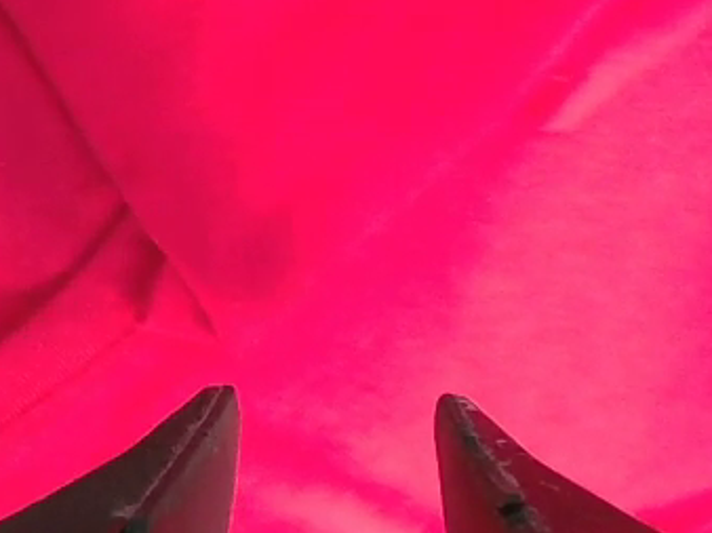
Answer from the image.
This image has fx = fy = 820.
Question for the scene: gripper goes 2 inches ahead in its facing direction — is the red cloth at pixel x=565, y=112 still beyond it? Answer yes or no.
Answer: yes
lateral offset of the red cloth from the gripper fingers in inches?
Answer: right 2.1
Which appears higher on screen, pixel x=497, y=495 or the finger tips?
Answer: the finger tips
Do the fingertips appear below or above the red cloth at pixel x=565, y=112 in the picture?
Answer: below
